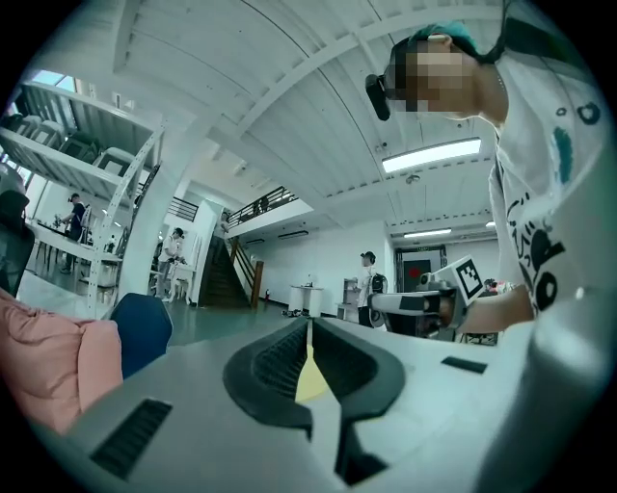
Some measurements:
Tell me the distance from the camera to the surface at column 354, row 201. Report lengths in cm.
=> Maybe 303 cm.
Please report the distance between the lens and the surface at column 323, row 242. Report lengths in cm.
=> The surface at column 323, row 242 sits about 424 cm away.
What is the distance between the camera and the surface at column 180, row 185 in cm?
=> That's 505 cm.
